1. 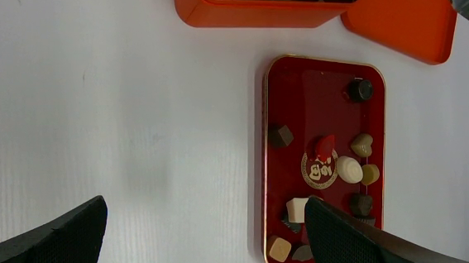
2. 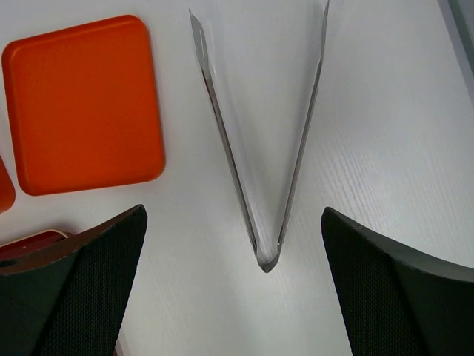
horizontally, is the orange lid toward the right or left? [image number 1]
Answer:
right
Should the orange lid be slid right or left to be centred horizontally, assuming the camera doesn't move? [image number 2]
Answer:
right
